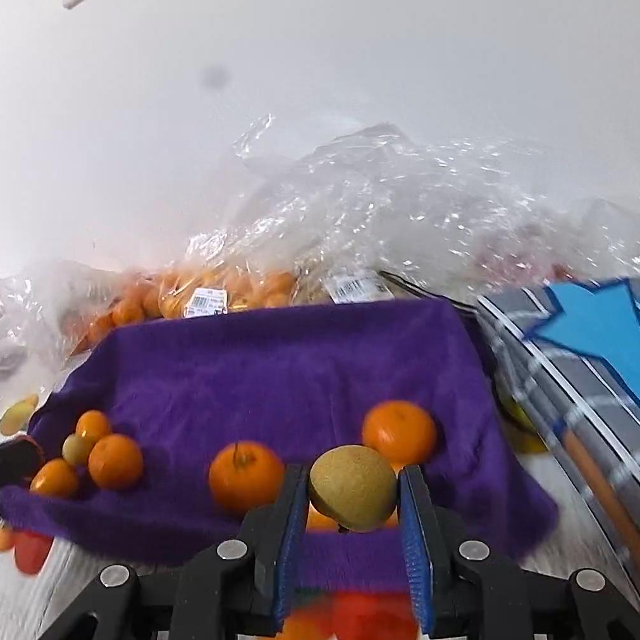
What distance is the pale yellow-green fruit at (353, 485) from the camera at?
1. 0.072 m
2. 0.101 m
2
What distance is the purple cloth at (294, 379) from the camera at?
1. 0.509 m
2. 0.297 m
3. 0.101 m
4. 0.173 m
2
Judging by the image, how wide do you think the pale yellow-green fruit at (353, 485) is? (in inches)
1.0 in
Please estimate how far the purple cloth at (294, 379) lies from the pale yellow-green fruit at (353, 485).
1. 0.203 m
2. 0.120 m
1
